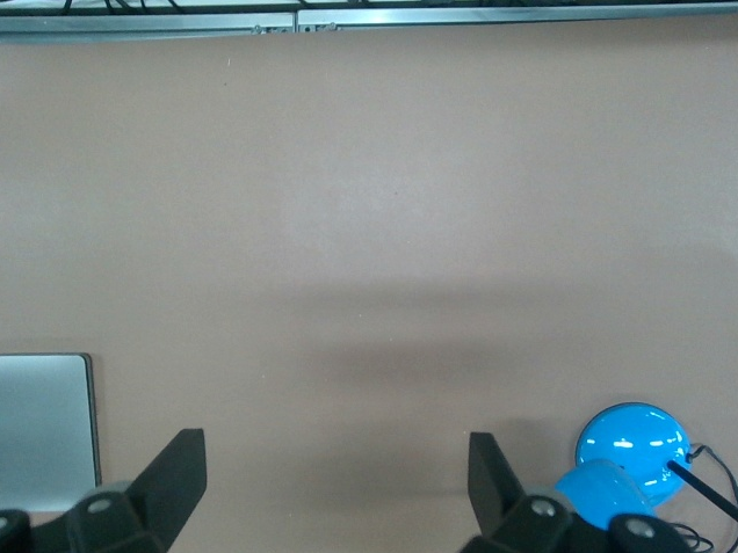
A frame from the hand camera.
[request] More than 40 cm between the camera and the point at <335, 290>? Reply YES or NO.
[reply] YES.
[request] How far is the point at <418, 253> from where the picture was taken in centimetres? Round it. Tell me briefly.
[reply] Close to 56 cm.
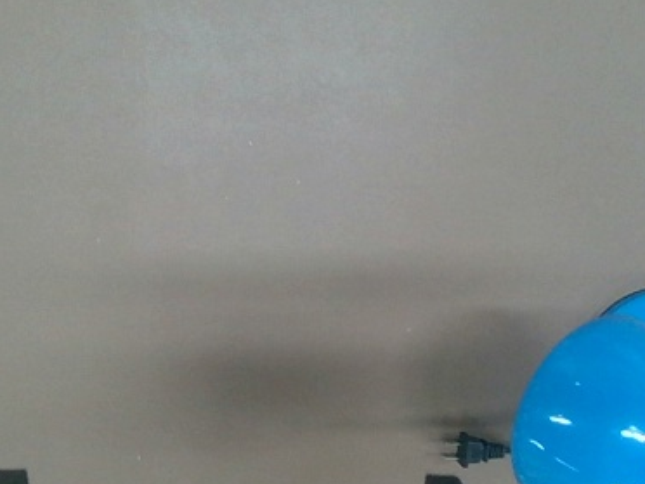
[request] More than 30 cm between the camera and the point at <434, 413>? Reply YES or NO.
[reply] YES.
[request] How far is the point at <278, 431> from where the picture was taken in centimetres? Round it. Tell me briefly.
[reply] Close to 57 cm.
